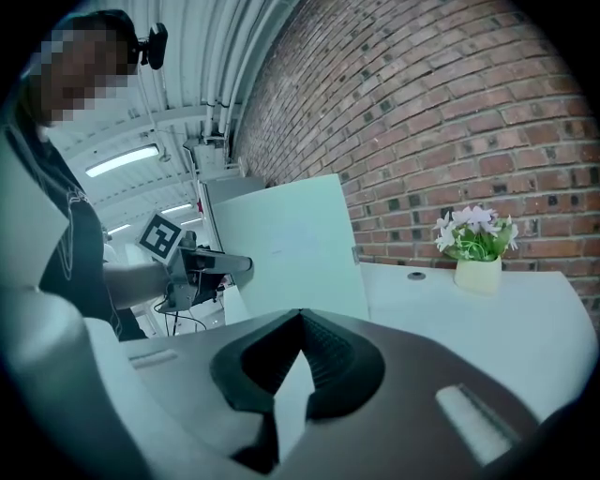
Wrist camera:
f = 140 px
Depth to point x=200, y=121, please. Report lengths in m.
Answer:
1.54
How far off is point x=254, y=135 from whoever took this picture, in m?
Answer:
1.28
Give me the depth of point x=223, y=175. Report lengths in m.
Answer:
1.67
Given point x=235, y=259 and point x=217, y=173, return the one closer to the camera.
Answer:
point x=235, y=259
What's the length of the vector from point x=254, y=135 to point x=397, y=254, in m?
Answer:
1.65
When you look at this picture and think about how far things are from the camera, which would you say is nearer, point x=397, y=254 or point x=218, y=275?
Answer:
point x=218, y=275
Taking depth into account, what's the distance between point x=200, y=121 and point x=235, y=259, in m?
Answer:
2.68
